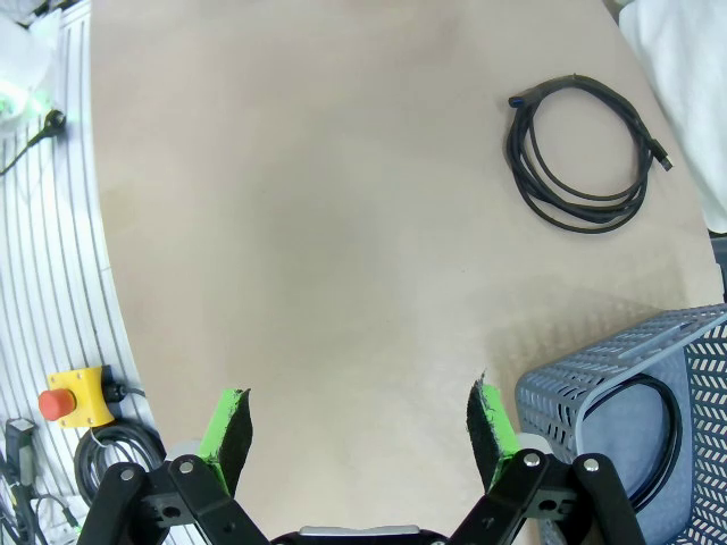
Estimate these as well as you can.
How far is the point at column 232, row 523 from where the picture was taken? Tell me briefly.
Answer:
7.1 centimetres, roughly.
What's the distance to the point at column 656, row 19 from the camera position? Tell me briefly.
Answer:
About 30.8 centimetres.
Which of the point at column 448, row 198 and the point at column 89, row 421 is at the greater distance from the camera? Answer in a sentence.
Answer:
I think the point at column 89, row 421.
Using depth, how far is the point at column 315, row 120 from the point at column 448, row 198? Answer in a sentence.
Answer:
They're about 13.3 centimetres apart.
In this picture, how far from the camera is the point at column 227, row 170? Tell me briefly.
Answer:
Roughly 33.2 centimetres.
What is the depth value of the point at column 554, row 73? Answer in a sentence.
Answer:
Its depth is about 34.5 centimetres.
Tell me the distance between the camera and the point at column 315, row 120. Answer in a sentence.
Answer:
It's about 33.6 centimetres away.
